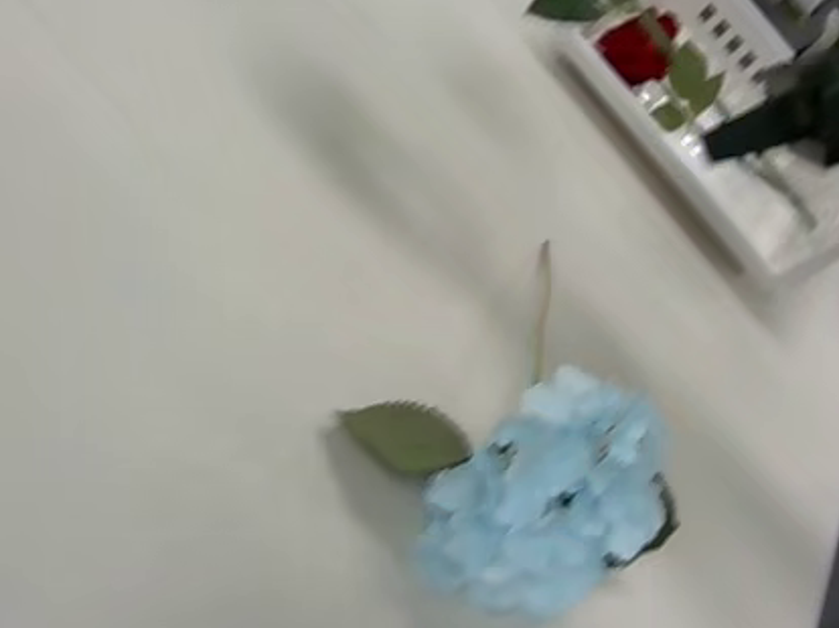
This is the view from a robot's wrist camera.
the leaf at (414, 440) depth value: 47 cm
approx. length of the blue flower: 15 cm
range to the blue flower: 41 cm
